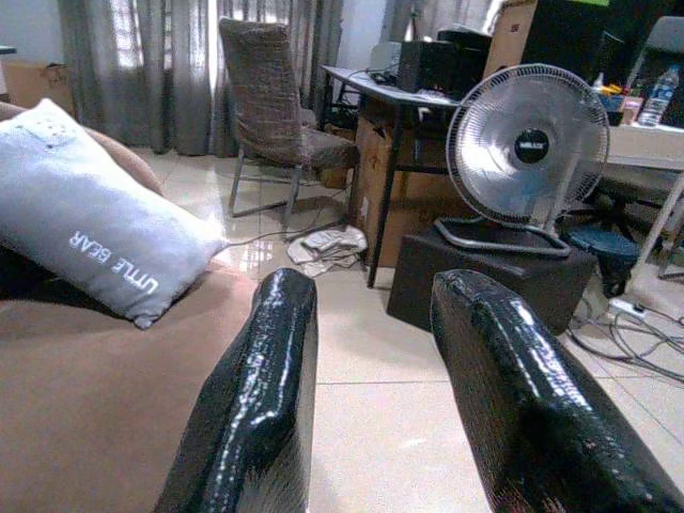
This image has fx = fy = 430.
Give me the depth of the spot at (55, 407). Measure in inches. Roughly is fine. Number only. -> 21
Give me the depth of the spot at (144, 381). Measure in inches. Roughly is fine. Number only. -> 23
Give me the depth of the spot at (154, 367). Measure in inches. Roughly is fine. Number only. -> 23
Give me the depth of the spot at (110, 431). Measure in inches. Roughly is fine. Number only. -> 20
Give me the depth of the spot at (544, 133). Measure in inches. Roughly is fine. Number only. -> 49
